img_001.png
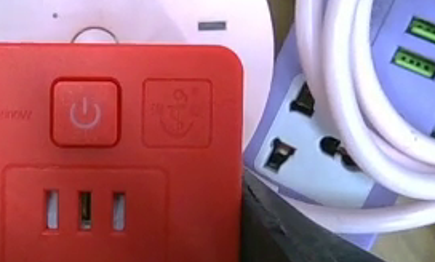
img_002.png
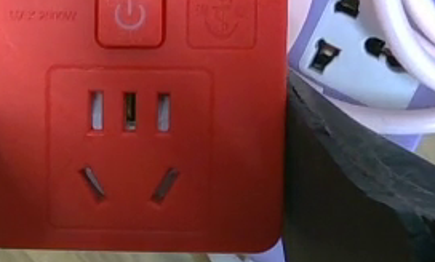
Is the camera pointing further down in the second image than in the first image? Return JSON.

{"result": "yes"}

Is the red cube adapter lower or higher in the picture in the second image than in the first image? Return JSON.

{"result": "higher"}

